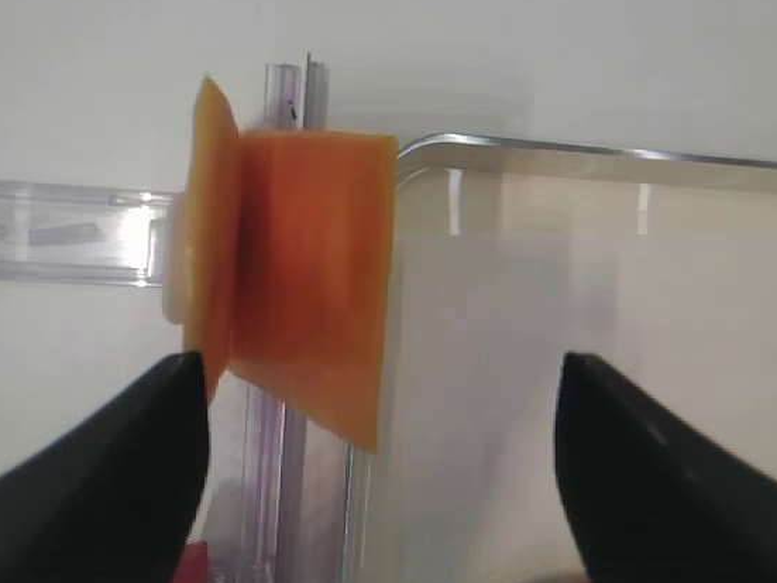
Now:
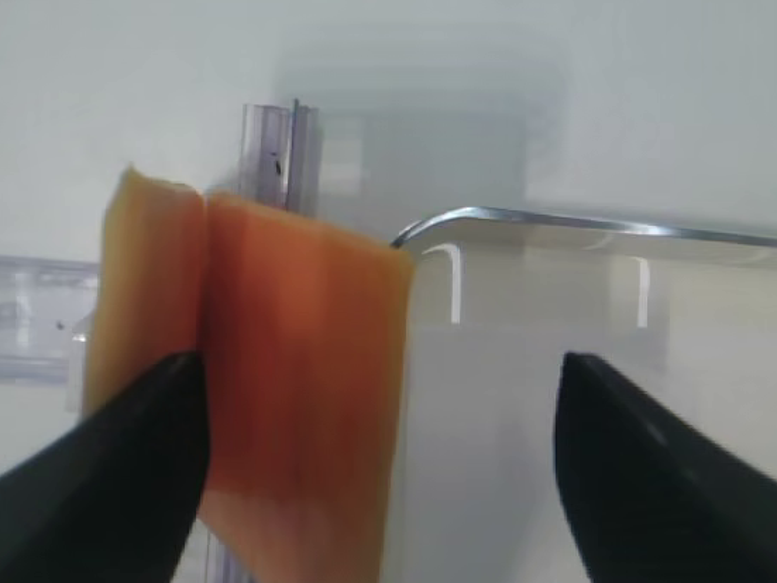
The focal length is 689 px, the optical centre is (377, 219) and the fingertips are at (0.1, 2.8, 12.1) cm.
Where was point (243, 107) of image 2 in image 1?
[265, 67]
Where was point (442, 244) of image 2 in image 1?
[428, 168]
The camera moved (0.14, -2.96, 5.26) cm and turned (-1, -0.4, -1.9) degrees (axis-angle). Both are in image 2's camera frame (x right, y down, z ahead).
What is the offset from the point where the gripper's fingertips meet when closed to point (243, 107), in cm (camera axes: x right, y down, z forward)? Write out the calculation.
Same point in image 1: (265, 67)
Lens distortion: small
Without the rotation = (265, 67) rotated by (1, 0.4, 1.9) degrees = (275, 51)
Shift in y = 51 − 107 = -56 px
Pixels from centre = 51 − 219 = -168 px
Depth = (focal length × move down − pixels from centre × move ahead) ÷ shift = (689 × (-2.96) − (-168) × 5.26) ÷ (-56) = (-2039.44 − (-883.68)) ÷ (-56) = -1155.76 ÷ (-56) = 20.6 cm
Right of the camera = (x − centre x) × depth ÷ focal length = (243 − 377) × 20.6 ÷ 689 = -4.0 cm
Down from the camera = (y − centre y) × depth ÷ focal length = (107 − 219) × 20.6 ÷ 689 = -3.3 cm
Offset = (right, down, depth) − fingertips = (-4.0, -3.3, 20.6) − (0.1, 2.8, 12.1) = (-4.1, -6.1, 8.5) cm
Would the fingertips close on that exact spot? no
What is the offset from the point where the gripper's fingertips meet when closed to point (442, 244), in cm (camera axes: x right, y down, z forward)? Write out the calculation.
Same point in image 1: (428, 168)
Lens distortion: small
Without the rotation = (428, 168) rotated by (1, 0.4, 1.9) degrees = (435, 158)
Shift in y = 158 − 244 = -86 px
Pixels from centre = 158 − 219 = -61 px
Depth = (focal length × move down − pixels from centre × move ahead) ÷ shift = (689 × (-2.96) − (-61) × 5.26) ÷ (-86) = (-2039.44 − (-320.86)) ÷ (-86) = -1718.58 ÷ (-86) = 20.0 cm
Right of the camera = (x − centre x) × depth ÷ focal length = (442 − 377) × 20.0 ÷ 689 = 1.9 cm
Down from the camera = (y − centre y) × depth ÷ focal length = (244 − 219) × 20.0 ÷ 689 = 0.7 cm
Offset = (right, down, depth) − fingertips = (1.9, 0.7, 20.0) − (0.1, 2.8, 12.1) = (1.8, -2.1, 7.9) cm
Would the fingertips close on that exact spot? no
